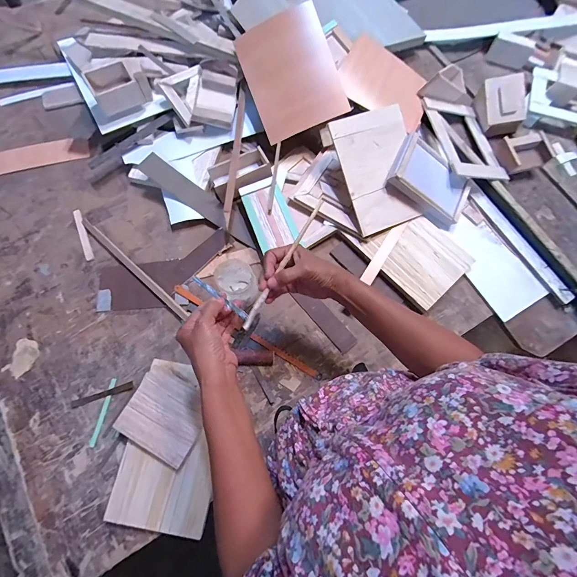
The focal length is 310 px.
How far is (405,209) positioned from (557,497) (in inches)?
20.48

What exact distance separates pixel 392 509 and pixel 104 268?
59.6 centimetres

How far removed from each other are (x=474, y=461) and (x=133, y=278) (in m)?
0.573

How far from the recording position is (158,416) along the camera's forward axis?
19.11 inches

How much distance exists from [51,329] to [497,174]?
891 millimetres

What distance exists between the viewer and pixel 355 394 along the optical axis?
368 millimetres

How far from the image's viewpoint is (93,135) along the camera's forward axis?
65.6cm

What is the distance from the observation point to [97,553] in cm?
45.8

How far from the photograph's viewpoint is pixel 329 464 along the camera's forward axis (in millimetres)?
258

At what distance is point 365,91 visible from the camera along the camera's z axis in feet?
2.136

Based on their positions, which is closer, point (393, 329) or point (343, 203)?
point (393, 329)

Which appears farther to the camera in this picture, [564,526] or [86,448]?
[86,448]

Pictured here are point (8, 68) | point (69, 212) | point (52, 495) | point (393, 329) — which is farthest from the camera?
point (8, 68)

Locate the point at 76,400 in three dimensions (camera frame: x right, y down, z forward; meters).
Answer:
(-0.353, 0.186, 0.520)

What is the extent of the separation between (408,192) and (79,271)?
639mm

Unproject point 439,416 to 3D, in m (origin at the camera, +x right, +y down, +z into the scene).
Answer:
(0.113, 0.096, 0.234)

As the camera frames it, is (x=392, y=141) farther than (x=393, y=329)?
Yes

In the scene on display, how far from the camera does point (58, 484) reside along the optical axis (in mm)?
484

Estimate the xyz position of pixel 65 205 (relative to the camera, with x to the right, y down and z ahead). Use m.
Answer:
(-0.448, -0.167, 0.628)

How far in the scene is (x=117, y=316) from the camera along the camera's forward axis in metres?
0.566

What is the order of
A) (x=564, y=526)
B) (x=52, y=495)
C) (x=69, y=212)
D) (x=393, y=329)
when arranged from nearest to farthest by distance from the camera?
(x=564, y=526), (x=393, y=329), (x=52, y=495), (x=69, y=212)

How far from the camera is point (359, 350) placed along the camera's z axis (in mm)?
556

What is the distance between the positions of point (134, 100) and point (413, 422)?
0.743 meters
